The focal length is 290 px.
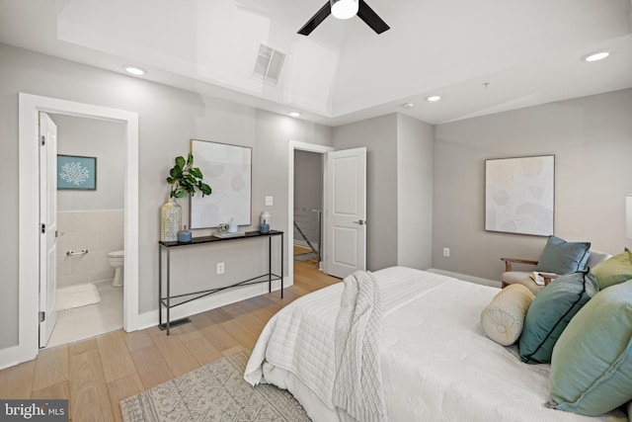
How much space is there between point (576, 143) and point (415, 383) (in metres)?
3.56

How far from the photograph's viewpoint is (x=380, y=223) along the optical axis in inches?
164

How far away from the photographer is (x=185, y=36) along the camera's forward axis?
2547 millimetres

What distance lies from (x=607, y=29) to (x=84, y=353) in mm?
4745

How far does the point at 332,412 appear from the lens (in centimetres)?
153

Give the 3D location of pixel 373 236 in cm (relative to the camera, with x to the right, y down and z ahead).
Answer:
(84, 37, 425)

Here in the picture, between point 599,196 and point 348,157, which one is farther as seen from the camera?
point 348,157

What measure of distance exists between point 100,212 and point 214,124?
7.93 ft

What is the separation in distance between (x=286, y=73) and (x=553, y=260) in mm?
3395

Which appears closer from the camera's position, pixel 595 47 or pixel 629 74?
pixel 595 47

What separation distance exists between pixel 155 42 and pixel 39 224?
1.77 meters

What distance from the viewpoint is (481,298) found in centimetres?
201

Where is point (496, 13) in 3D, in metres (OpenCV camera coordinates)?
(1.47, -1.61, 2.40)

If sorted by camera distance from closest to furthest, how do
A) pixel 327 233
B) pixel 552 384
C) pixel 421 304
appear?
pixel 552 384
pixel 421 304
pixel 327 233

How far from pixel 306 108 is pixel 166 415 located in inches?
131

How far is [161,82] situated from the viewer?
2895 millimetres

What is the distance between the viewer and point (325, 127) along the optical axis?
181 inches

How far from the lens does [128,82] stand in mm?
2729

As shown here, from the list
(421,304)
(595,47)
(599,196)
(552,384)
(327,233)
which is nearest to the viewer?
(552,384)

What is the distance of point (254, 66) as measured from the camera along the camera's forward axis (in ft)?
10.2

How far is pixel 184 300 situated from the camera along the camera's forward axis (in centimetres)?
314

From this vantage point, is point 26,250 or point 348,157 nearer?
point 26,250

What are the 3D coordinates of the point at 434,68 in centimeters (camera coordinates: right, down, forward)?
(122, -146, 303)
